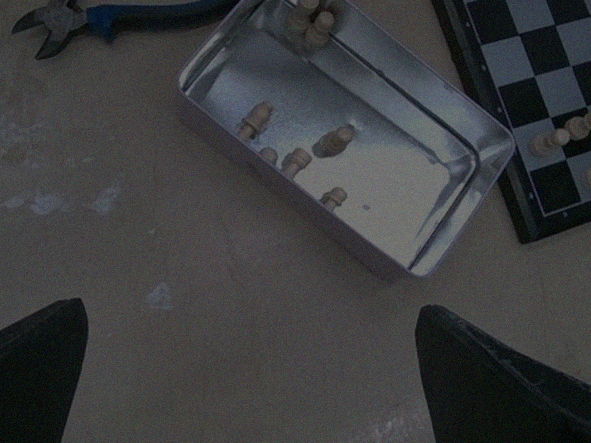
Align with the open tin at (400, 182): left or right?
right
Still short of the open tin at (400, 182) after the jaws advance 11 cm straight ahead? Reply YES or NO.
YES.
